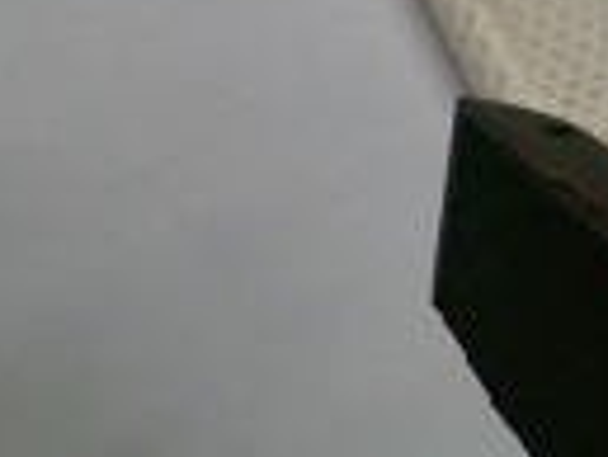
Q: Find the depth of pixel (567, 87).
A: 20.4 centimeters
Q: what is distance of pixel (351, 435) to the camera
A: 16.5 centimeters
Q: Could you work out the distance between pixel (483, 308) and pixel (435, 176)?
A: 9.1 centimeters
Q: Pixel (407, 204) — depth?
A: 18.6 centimeters
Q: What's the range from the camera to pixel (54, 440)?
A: 14.9 centimeters
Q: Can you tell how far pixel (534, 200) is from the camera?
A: 9.2 centimeters
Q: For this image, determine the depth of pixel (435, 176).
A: 19.0 centimeters
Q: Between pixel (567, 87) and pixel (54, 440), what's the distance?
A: 11.6 centimeters
